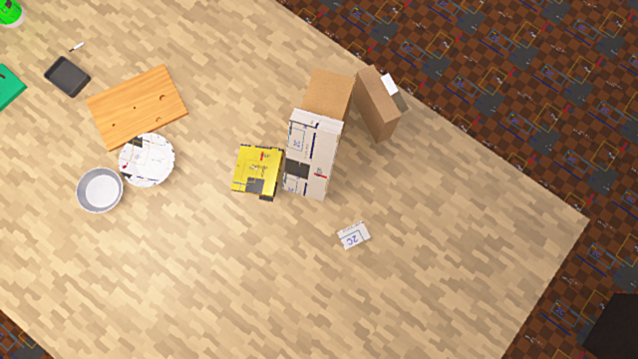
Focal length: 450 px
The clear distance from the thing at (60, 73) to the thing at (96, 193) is 19.0 centimeters.
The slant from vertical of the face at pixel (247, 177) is 80 degrees.
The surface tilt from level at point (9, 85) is 0 degrees.
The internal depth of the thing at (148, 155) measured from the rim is 2.8 centimeters.
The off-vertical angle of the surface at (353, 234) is 90 degrees.
